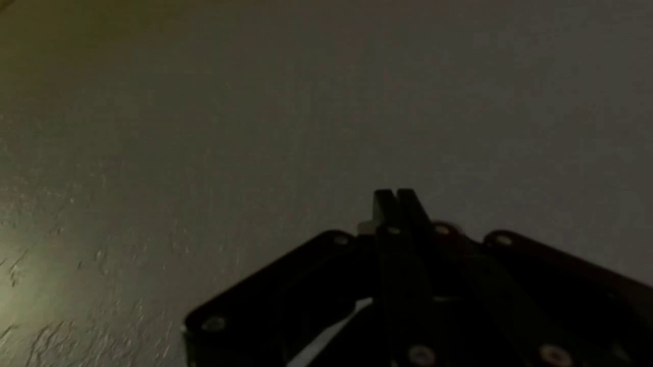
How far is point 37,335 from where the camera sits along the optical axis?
27.0 cm

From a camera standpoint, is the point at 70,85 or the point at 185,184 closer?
the point at 185,184

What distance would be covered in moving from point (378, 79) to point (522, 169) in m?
0.16

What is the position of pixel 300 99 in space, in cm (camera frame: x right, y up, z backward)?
(-2.8, 8.2, -36.1)

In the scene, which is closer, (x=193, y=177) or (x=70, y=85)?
(x=193, y=177)

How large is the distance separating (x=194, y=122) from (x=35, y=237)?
17.9cm

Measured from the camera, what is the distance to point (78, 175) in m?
0.40

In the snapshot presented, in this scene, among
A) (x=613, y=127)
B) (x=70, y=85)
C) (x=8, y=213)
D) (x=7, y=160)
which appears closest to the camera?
(x=613, y=127)

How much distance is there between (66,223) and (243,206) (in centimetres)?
18.8

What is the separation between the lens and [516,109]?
0.27 m

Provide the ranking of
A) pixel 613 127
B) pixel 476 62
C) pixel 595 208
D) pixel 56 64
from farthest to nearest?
pixel 56 64 > pixel 476 62 > pixel 613 127 > pixel 595 208

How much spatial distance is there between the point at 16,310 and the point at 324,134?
280 mm

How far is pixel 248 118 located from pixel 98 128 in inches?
8.39

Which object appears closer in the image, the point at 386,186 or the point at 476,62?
the point at 386,186

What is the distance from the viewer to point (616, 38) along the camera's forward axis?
28.9 centimetres

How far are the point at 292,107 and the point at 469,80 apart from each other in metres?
0.16

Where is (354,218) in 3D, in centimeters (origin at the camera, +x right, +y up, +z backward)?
(1.7, -2.3, -25.4)

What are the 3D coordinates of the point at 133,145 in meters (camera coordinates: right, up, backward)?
(-0.208, 0.042, -0.399)

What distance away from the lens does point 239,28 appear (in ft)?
1.68

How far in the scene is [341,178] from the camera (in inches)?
11.06

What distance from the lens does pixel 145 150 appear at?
0.39 meters

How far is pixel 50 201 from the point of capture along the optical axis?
1.245ft

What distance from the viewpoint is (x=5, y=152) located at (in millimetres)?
481
